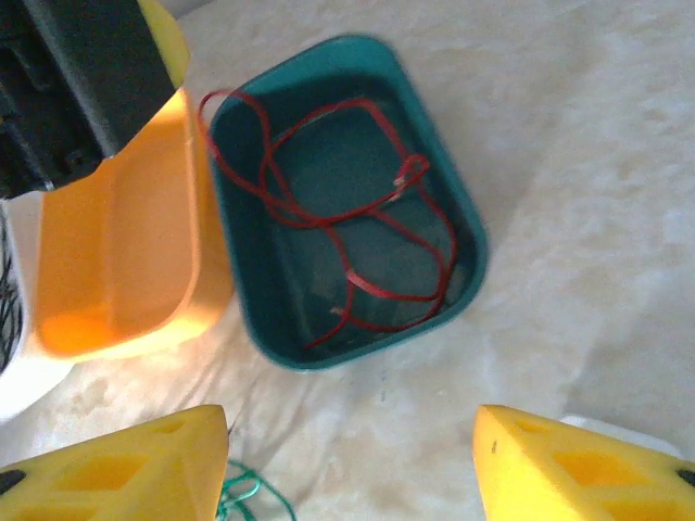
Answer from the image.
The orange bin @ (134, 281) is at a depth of four hundred four millimetres.
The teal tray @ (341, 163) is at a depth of three hundred seventy millimetres.
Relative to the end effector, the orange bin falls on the left.
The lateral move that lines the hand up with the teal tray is five millimetres left.
